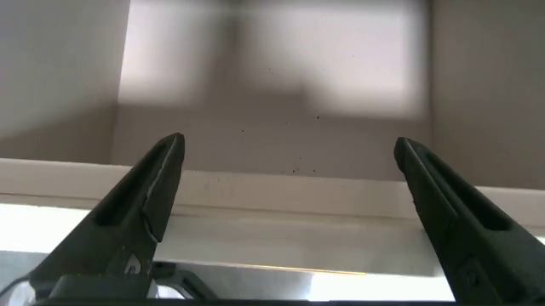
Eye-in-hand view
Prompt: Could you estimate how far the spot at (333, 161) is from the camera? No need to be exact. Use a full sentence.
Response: The distance between the lens and the spot at (333, 161) is 282mm.

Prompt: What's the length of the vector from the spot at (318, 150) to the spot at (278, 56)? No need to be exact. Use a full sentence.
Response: The spot at (318, 150) and the spot at (278, 56) sit about 111mm from each other.

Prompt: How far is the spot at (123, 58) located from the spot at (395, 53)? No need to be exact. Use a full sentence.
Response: The direct distance between the spot at (123, 58) and the spot at (395, 53) works out to 296mm.

